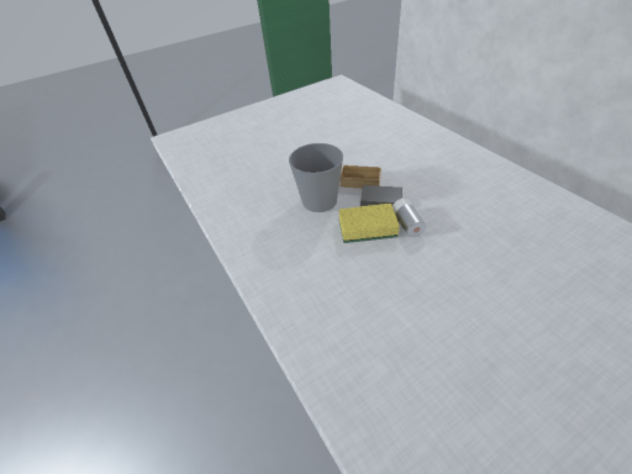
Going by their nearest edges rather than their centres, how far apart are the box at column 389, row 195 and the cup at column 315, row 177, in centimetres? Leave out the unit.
4.2

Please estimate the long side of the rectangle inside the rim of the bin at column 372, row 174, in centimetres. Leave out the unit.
7.1

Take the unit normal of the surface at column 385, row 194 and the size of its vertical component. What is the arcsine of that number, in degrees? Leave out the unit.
90

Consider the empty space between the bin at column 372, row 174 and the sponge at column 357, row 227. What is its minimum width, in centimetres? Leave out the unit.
7.0

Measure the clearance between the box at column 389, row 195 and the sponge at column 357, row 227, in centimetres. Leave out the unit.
1.3

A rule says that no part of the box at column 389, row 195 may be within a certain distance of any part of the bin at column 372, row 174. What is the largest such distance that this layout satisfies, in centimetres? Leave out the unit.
0.8

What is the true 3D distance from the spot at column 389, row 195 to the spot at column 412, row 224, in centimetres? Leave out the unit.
9.5

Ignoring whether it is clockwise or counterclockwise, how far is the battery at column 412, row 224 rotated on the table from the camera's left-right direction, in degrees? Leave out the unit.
76

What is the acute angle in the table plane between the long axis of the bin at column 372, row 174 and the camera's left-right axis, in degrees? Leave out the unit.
12

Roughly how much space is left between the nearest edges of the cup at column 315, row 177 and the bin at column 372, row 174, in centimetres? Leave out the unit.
2.1

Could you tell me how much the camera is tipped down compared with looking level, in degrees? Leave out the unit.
46

